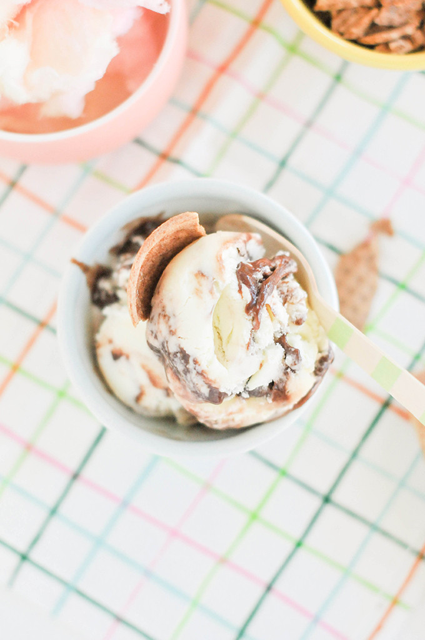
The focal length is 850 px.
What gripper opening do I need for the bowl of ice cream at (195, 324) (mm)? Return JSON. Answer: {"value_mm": 108}
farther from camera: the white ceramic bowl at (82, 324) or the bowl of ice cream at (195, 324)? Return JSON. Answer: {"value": "white ceramic bowl"}
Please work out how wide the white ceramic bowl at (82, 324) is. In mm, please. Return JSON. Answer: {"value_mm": 110}
